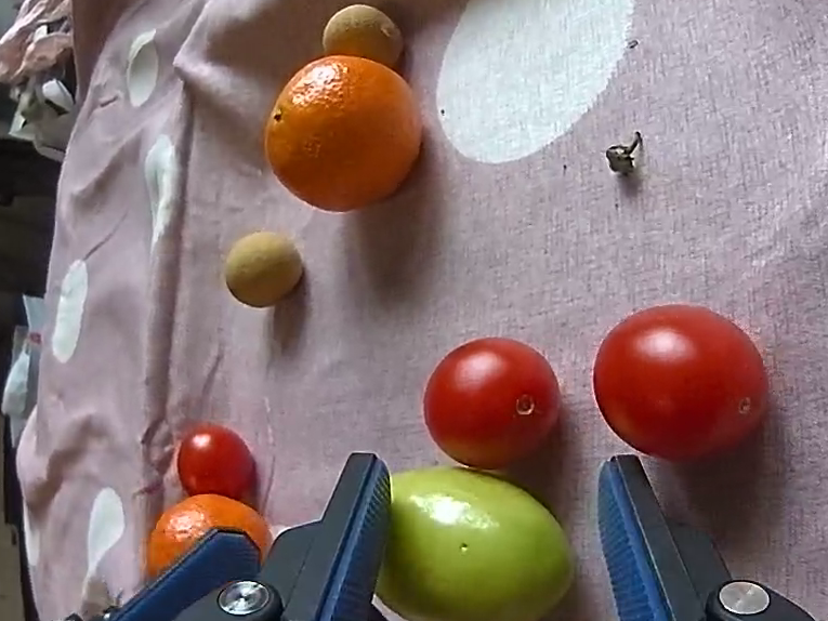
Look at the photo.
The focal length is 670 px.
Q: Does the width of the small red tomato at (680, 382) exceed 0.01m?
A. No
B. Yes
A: B
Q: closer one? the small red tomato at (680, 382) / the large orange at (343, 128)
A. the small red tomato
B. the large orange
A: A
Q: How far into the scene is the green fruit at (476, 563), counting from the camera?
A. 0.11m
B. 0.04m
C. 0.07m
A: A
